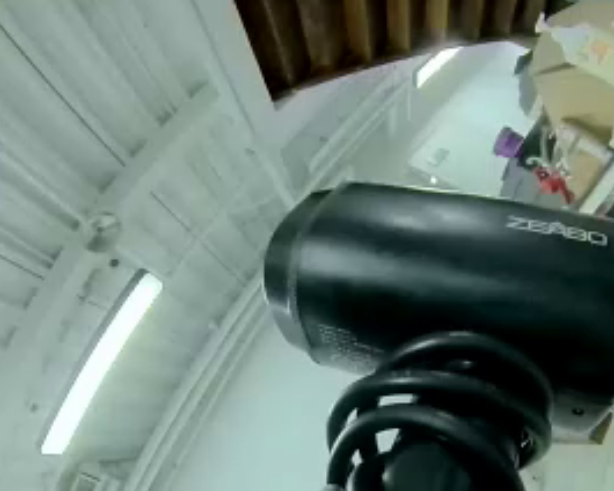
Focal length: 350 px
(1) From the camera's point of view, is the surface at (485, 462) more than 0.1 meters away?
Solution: No
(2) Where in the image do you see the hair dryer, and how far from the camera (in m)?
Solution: (462, 304), 0.10 meters
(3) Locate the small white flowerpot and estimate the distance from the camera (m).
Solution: Not visible
